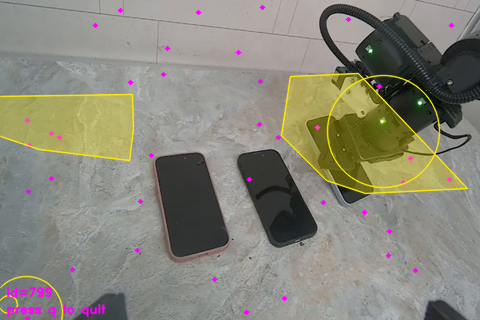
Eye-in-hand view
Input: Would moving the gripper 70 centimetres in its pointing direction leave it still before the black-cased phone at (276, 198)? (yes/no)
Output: No.
